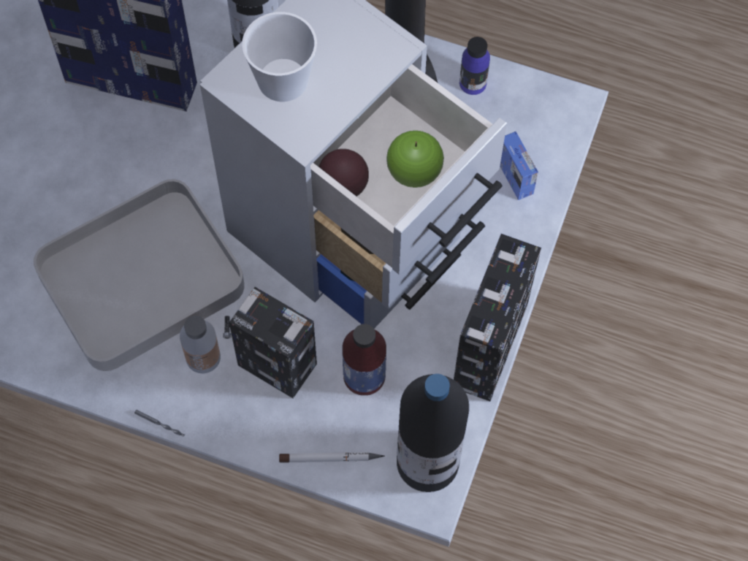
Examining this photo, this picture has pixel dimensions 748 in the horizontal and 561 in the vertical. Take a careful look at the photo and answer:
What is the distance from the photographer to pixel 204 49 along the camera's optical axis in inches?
97.15

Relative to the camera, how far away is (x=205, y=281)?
2.302 m

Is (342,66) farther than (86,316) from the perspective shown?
No

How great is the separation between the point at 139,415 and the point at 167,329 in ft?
0.419

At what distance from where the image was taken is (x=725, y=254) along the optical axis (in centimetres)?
300.4

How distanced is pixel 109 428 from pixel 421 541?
601 millimetres

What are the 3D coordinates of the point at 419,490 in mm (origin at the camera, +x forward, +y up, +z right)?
(2176, -291, 63)

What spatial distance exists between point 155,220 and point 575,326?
3.091ft

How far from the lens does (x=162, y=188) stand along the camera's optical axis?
234.0cm

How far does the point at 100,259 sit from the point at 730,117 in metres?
1.409

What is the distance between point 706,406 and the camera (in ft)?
9.445

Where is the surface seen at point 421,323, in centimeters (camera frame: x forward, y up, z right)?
(228.0, -6.2, 7.0)

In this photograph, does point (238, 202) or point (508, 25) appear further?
point (508, 25)

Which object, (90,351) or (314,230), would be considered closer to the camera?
(314,230)

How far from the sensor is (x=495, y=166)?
2038mm

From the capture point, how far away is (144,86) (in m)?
2.383

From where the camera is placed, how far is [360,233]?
1.993 metres
